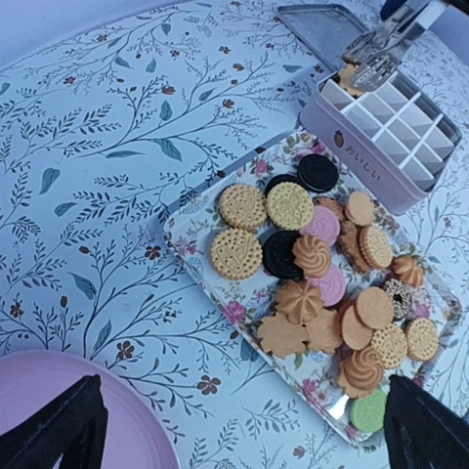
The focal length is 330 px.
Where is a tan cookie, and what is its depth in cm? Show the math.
Location: (236, 248)
Opposite edges: (211, 254), (262, 254)
Apparent span = 262 − 211 = 51 px
Physical span ≈ 4.6 cm
Depth = focal length × physical span / apparent span = 330 × 4.6 / 51 = 29.8 cm
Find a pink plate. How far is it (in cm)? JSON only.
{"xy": [15, 386], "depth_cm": 20.6}
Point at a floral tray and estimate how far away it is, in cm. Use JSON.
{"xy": [191, 229], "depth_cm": 30.5}
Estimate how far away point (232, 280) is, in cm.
29.0
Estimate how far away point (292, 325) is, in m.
0.28
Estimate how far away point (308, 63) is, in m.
0.45
